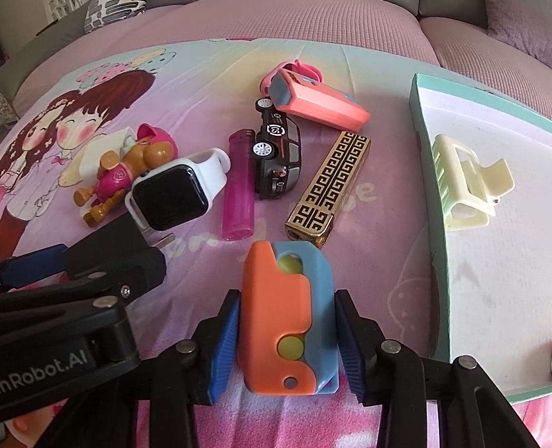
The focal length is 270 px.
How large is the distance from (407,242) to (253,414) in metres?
0.12

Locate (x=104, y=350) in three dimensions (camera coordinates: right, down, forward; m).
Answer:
(-0.046, 0.033, 0.053)

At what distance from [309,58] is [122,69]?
0.894 feet

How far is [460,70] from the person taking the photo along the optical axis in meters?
0.30

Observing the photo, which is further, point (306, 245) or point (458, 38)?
point (458, 38)

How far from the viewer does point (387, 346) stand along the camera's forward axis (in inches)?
2.90

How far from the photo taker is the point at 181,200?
0.13 m

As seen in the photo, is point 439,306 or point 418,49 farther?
point 418,49

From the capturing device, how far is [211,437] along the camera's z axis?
0.294ft

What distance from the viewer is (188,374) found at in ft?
0.23

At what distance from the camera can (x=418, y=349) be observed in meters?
0.10

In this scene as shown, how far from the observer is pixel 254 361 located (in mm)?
94

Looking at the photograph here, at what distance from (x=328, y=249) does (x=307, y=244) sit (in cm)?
2.0

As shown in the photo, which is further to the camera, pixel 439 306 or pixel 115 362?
pixel 439 306

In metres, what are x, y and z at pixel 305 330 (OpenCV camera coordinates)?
(0.012, 0.043, 0.100)

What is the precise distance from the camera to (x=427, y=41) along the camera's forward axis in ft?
1.21

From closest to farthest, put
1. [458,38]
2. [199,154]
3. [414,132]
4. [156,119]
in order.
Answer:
[199,154] → [414,132] → [156,119] → [458,38]

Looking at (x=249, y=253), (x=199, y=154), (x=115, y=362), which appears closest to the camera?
(x=115, y=362)

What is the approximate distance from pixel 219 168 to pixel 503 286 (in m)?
0.18

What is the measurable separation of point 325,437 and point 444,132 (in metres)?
0.22

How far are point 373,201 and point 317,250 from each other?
0.180 feet

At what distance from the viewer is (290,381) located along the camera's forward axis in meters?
0.09

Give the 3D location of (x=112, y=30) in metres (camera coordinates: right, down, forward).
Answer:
(-0.561, -0.657, 0.589)
